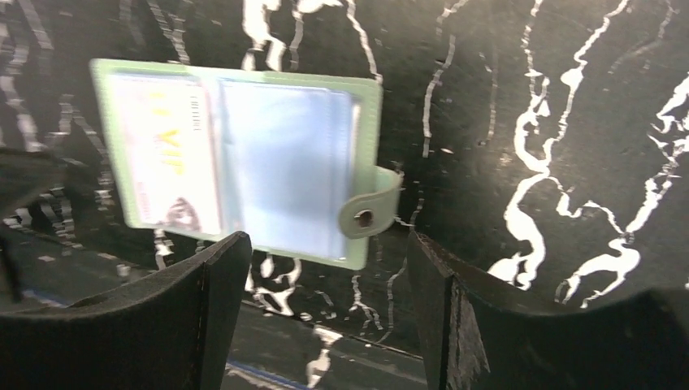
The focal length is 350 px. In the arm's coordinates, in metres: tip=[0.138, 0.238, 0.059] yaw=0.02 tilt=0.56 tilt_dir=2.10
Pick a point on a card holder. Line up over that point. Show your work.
Card holder: at (276, 133)
Going straight down, the gripper lands at: (335, 227)
Error right in the image ≈ -0.040 m
Error up in the image ≈ 0.035 m
Image right, in the arm's axes = (cos(yaw), sin(yaw)) = (cos(0.02), sin(0.02)) = (1.000, 0.020)
Image up, in the arm's axes = (-sin(yaw), cos(yaw)) = (-0.020, 1.000)
Move = error right · image right + error up · image up = -0.040 · (1.000, 0.020) + 0.035 · (-0.020, 1.000) = (-0.041, 0.034) m
Goal = tip + move = (0.138, 0.238) + (-0.041, 0.034) = (0.097, 0.272) m
Distance to move = √((-0.041)² + 0.034²) = 0.053 m
Lined up already (within 0.02 m)? 0.053 ≥ 0.02, so no
